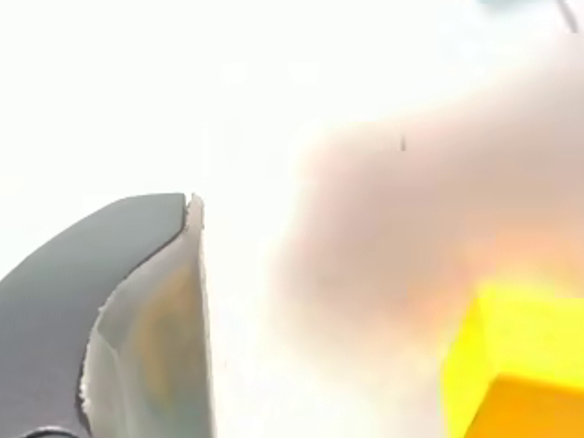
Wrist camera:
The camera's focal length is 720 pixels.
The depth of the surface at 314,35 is 19.9 cm.
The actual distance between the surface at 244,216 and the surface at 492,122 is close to 7.8 cm.
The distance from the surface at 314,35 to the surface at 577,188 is 8.8 cm.
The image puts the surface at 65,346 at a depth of 8.0 cm.
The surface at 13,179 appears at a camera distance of 22.8 cm.
